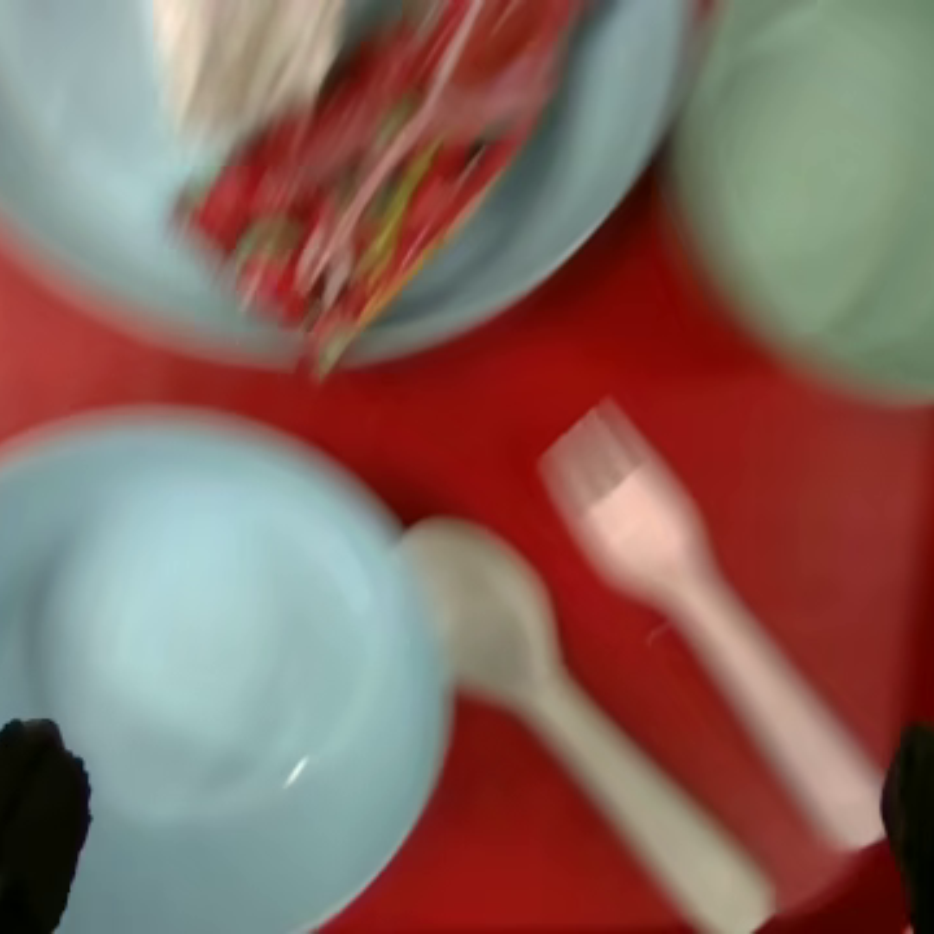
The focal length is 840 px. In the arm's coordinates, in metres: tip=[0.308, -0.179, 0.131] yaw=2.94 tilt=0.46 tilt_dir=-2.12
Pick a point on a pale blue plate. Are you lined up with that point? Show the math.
Pale blue plate: at (22, 76)
Spot straight below the gripper: (408, 599)
Error right in the image ≈ -0.092 m
Error up in the image ≈ 0.123 m
Image right, in the arm's axes = (cos(yaw), sin(yaw)) = (cos(2.94), sin(2.94)) = (-0.980, 0.200)
Image up, in the arm's axes = (-sin(yaw), cos(yaw)) = (-0.200, -0.980)
Move = error right * image right + error up * image up = -0.092 * (-0.980, 0.200) + 0.123 * (-0.200, -0.980) = (0.066, -0.139) m
Goal = tip + move = (0.308, -0.179) + (0.066, -0.139) = (0.374, -0.318) m
Length of the move = sqrt(0.066^2 + (-0.139)^2) = 0.154 m
Lined up (within 0.02 m)? 0.154 >= 0.02, so no
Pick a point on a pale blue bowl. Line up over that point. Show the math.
Pale blue bowl: at (149, 587)
Spot straight below the gripper: (408, 599)
Error right in the image ≈ -0.064 m
Error up in the image ≈ -0.001 m
Image right, in the arm's axes = (cos(yaw), sin(yaw)) = (cos(2.94), sin(2.94)) = (-0.980, 0.200)
Image up, in the arm's axes = (-sin(yaw), cos(yaw)) = (-0.200, -0.980)
Move = error right * image right + error up * image up = -0.064 * (-0.980, 0.200) + (-0.001) * (-0.200, -0.980) = (0.063, -0.012) m
Goal = tip + move = (0.308, -0.179) + (0.063, -0.012) = (0.371, -0.191) m
Length of the move = sqrt(0.063^2 + (-0.012)^2) = 0.064 m
Lined up already (within 0.02 m)? 0.064 >= 0.02, so no
